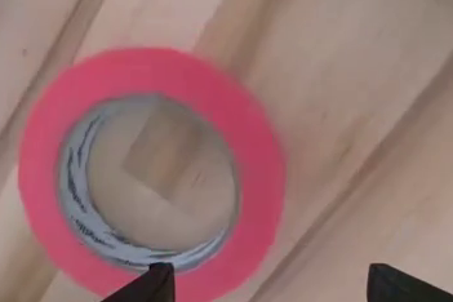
To line the hand up with the red tape roll, how far left or right, and how far up or down (millimetres)?

Left: 58 mm; up: 51 mm

How far is the red tape roll beyond where the jaws currently end, along the gripper axis (millimetres)?

Roughly 86 mm

